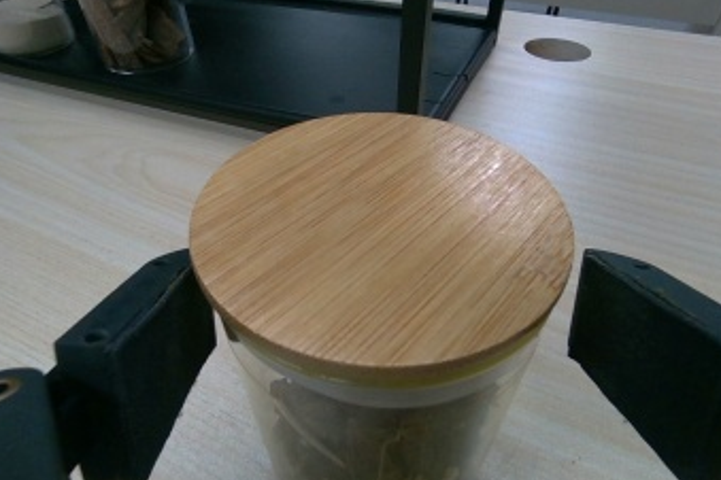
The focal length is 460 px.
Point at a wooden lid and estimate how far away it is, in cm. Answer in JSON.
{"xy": [381, 236], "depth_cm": 7.8}
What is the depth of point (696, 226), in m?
0.205
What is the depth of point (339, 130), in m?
0.090
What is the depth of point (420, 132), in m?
0.087
